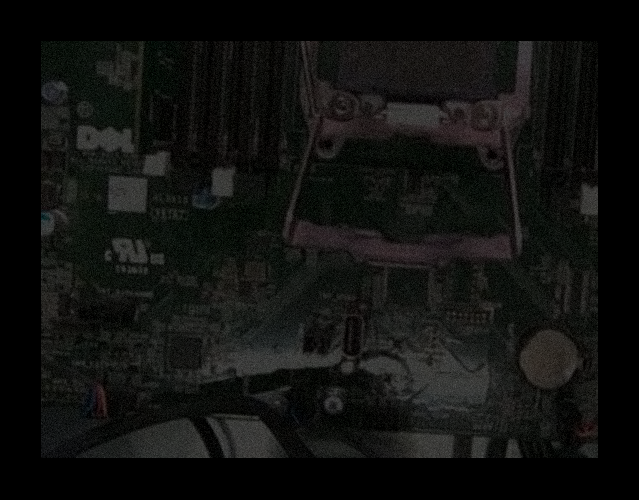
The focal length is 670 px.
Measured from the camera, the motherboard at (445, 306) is 0.225 metres away.
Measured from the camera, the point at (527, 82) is 0.209 metres away.
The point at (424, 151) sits 0.219 metres from the camera.
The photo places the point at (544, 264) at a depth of 0.218 metres.
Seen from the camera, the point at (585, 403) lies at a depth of 0.222 metres.
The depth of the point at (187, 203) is 0.234 metres.
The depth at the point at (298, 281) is 0.232 metres.
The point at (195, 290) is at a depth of 0.238 metres.
